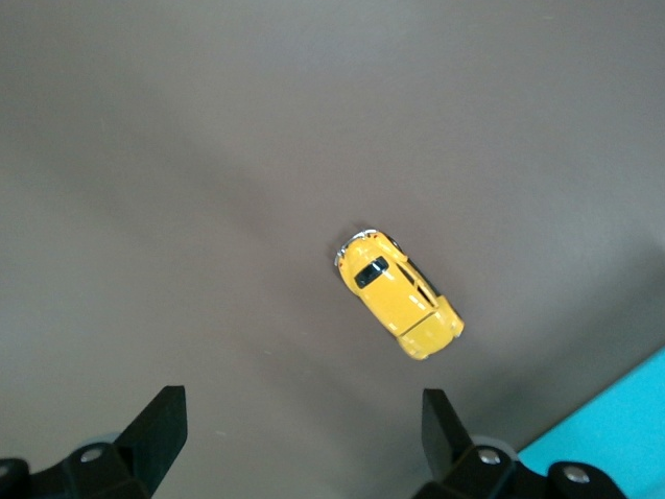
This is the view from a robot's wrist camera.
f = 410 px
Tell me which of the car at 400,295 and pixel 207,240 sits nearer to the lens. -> car at 400,295
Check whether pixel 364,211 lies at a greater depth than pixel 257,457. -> No
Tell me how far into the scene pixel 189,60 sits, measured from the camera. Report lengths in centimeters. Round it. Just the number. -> 28
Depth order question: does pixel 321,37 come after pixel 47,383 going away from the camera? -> No
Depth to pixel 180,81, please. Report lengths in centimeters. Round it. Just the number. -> 28
